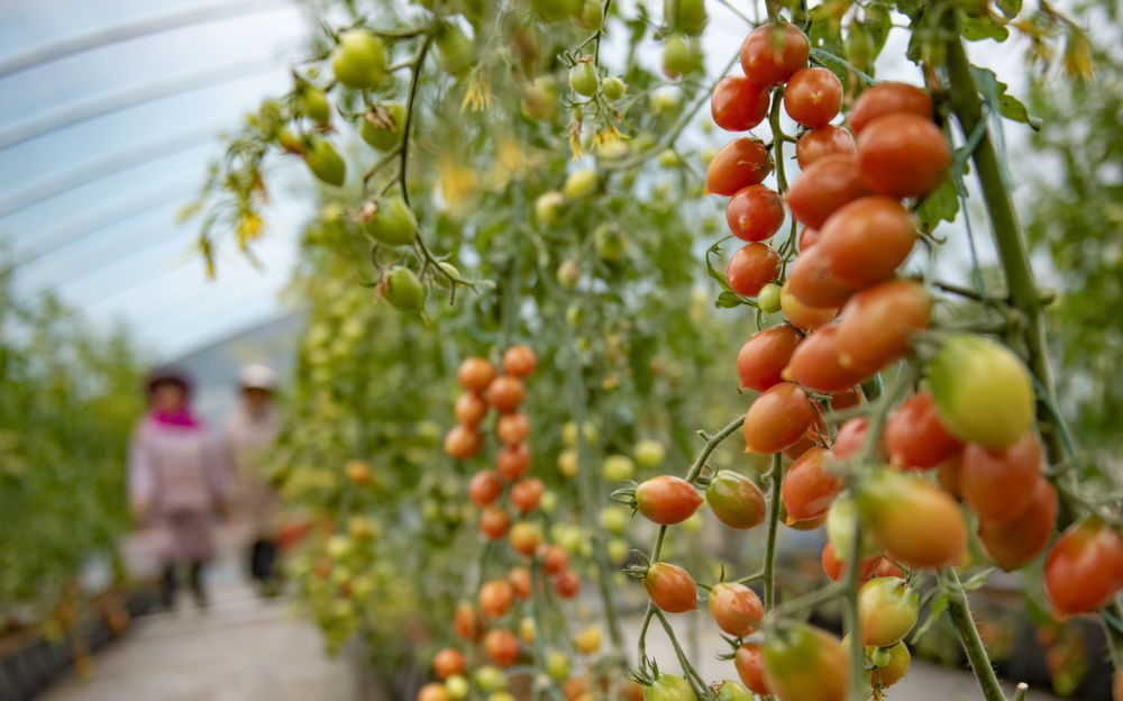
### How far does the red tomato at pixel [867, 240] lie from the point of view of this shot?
about 283 millimetres

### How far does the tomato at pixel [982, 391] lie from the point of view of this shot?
about 245 millimetres

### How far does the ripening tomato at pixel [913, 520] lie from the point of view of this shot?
about 252 millimetres

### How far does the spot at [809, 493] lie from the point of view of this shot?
about 362 millimetres

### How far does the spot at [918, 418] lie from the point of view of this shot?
about 279 millimetres

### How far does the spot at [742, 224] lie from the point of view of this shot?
about 400 millimetres

